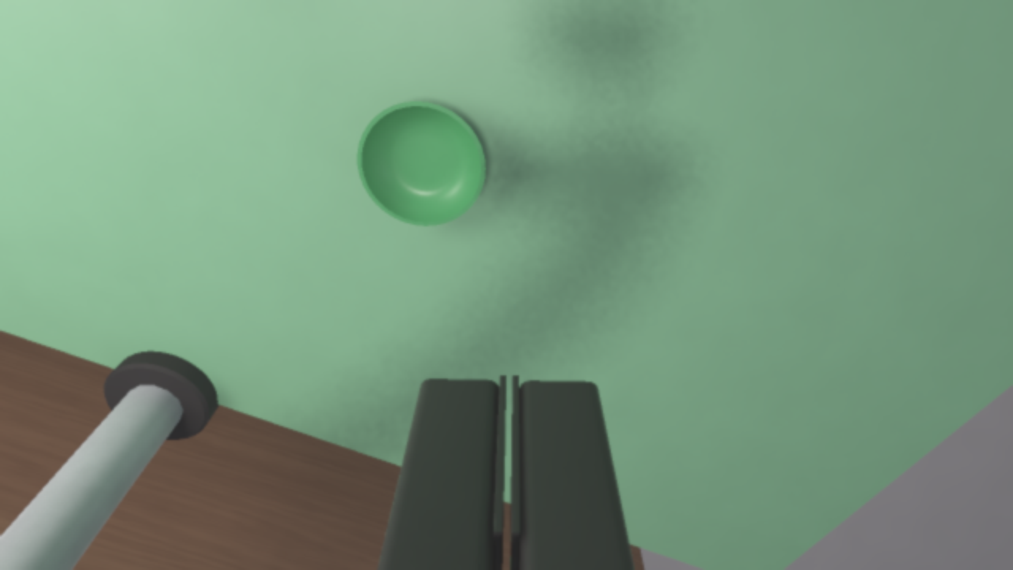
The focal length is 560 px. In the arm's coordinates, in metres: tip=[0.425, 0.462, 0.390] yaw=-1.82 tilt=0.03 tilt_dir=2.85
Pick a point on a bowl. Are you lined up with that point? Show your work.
Bowl: pixel (421, 163)
Where the gripper would land: (514, 77)
Offset right in the picture ≈ -0.065 m
Offset up in the picture ≈ -0.059 m
Picture right, in the arm's axes = (cos(yaw), sin(yaw)) = (cos(-1.82), sin(-1.82)) = (-0.247, -0.969)
Picture up, in the arm's axes = (-sin(yaw), cos(yaw)) = (0.969, -0.247)
Move = offset right × picture right + offset up × picture up = -0.065 × (-0.247, -0.969) + (-0.059) × (0.969, -0.247) = (-0.041, 0.078) m
New position = tip + move = (0.425, 0.462) + (-0.041, 0.078) = (0.384, 0.540) m
Length of the move = √((-0.041)² + 0.078²) = 0.088 m
Lined up (within 0.02 m)? 0.088 ≥ 0.02, so no
